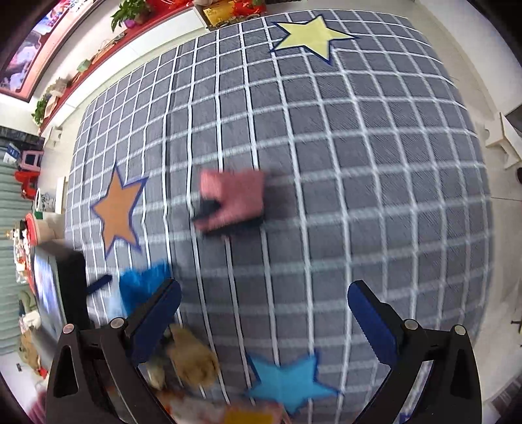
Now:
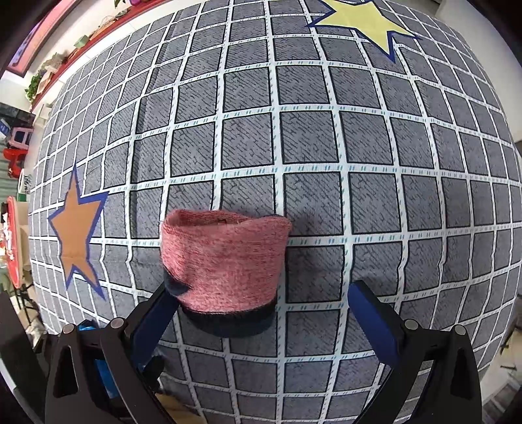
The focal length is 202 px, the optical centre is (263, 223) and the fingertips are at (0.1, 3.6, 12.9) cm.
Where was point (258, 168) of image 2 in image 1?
[242, 147]
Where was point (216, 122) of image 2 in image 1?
[217, 125]
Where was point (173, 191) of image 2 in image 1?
[194, 166]
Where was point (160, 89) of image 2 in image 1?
[179, 108]
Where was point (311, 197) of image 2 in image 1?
[273, 159]
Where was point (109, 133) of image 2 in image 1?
[145, 138]
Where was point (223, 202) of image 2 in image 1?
[224, 168]
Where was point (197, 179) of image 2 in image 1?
[208, 157]
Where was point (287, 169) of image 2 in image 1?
[258, 144]
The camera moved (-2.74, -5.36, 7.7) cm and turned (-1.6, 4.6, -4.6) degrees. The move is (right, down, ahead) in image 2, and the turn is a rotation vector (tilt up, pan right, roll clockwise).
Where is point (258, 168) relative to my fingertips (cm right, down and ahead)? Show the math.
In image 1: (242, 147)
Lens distortion: too large to triangulate
Depth by eye ≈ 11.6 cm
Right of the camera = (x − centre x) × depth ÷ focal length = (258 − 263) × 11.6 ÷ 202 = -0.3 cm
Down from the camera = (y − centre y) × depth ÷ focal length = (168 − 223) × 11.6 ÷ 202 = -3.2 cm
Offset = (right, down, depth) − fingertips = (-0.3, -3.2, 11.6) − (0.1, 3.6, 12.9) = (-0.4, -6.8, -1.3) cm
Between the fingers? no
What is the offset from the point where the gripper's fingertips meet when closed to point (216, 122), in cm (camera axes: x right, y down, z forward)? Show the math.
In image 1: (217, 125)
Lens distortion: too large to triangulate
Depth by eye ≈ 12.0 cm
Right of the camera ≈ -3.1 cm
Down from the camera ≈ -6.8 cm
Offset = (right, down, depth) − fingertips = (-3.1, -6.8, 12.0) − (0.1, 3.6, 12.9) = (-3.2, -10.4, -0.9) cm
Between the fingers? no
